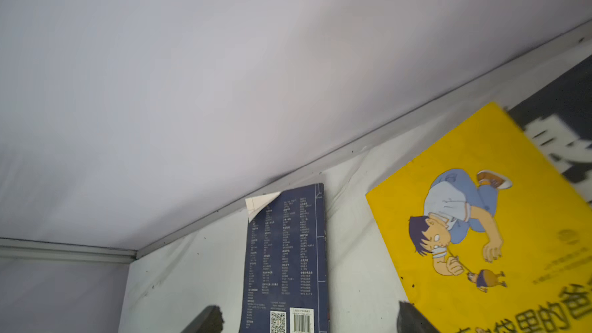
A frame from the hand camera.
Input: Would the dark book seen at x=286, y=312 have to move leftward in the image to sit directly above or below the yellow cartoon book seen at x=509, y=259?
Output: No.
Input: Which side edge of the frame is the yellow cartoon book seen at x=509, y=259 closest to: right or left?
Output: Right.
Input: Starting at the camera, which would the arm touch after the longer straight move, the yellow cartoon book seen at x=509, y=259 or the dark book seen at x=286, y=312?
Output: The dark book.
